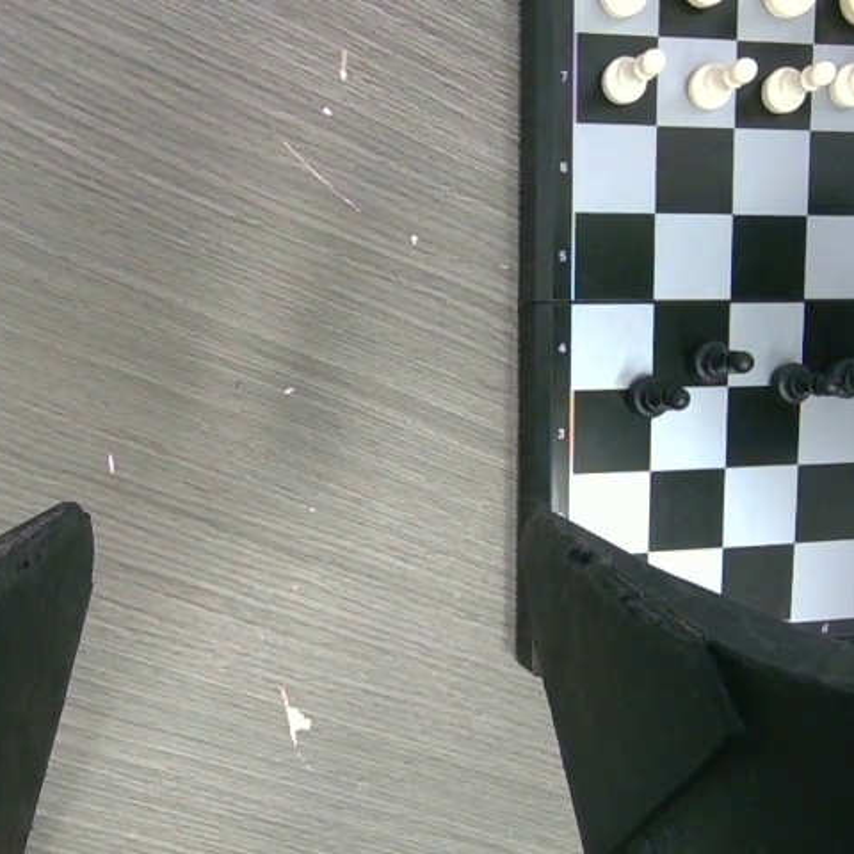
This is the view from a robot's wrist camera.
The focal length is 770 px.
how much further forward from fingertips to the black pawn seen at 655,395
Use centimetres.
10.9 cm.

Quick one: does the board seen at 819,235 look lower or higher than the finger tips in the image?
Higher.

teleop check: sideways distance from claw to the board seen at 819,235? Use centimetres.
Right 19.5 cm.

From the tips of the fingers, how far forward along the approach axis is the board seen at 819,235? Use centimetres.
16.3 cm.

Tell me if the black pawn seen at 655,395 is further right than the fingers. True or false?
True.

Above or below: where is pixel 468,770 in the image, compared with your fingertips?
Below.

